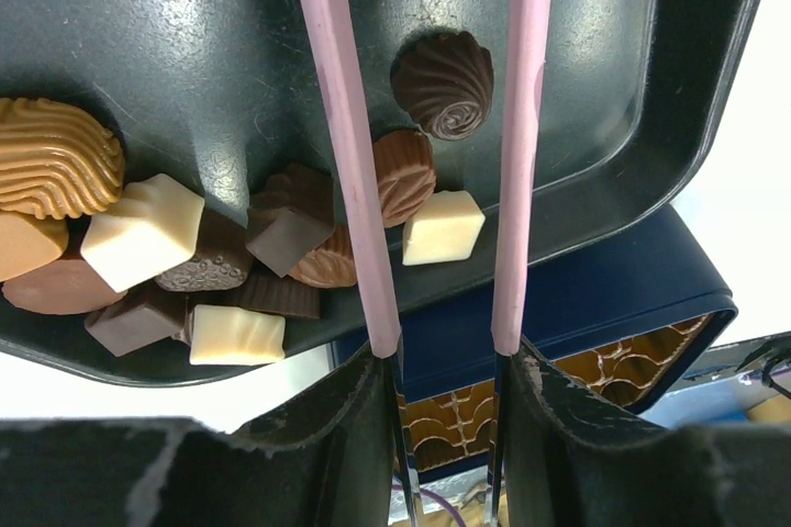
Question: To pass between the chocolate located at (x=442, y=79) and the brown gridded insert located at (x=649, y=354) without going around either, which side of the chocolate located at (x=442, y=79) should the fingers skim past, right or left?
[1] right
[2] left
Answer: [1] right

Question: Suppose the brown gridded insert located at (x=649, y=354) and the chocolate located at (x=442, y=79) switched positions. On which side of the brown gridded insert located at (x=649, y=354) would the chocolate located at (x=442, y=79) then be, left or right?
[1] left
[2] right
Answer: [2] right

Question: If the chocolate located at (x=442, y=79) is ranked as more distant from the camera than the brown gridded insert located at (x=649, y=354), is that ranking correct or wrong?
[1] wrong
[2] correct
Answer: [1] wrong

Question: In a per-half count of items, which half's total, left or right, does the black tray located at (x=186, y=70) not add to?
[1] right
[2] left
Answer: [1] right

